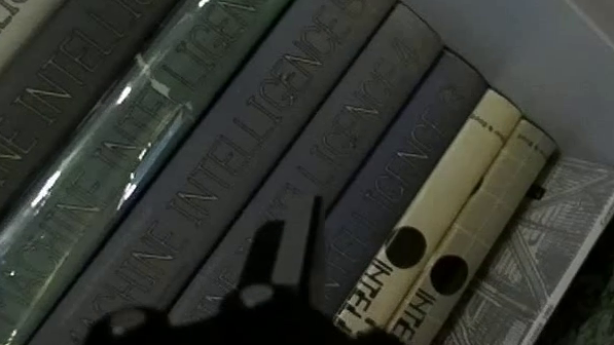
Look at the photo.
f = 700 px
Prompt: Checking: how far is the grey Machine Intelligence spines at x=226, y=149 from my camera right now, in centimeters?
Response: 35.2

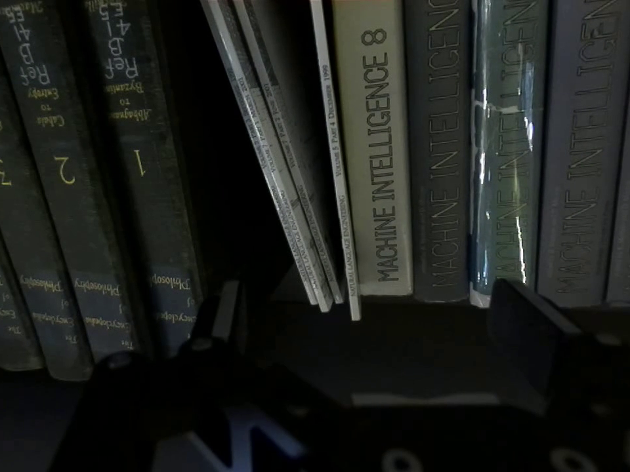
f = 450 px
Prompt: Checking: how far is the cream volume at x=375, y=150 from my camera right now, in centimeters?
Response: 30.4

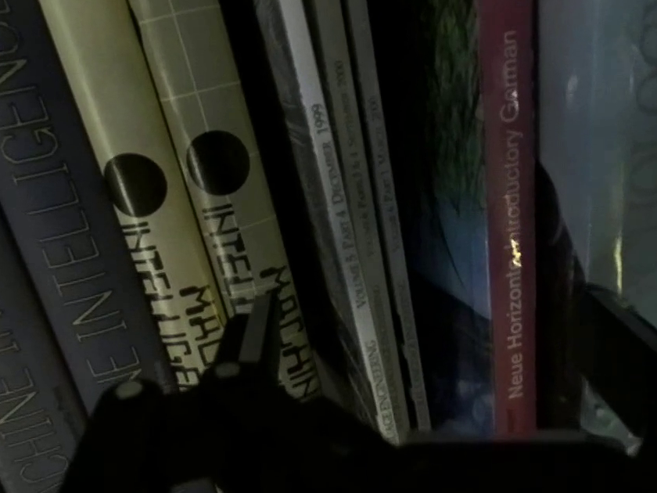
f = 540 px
Prompt: Checking: how far is the thin white book at x=316, y=114 from my camera right now, in centimeters?
Response: 14.6

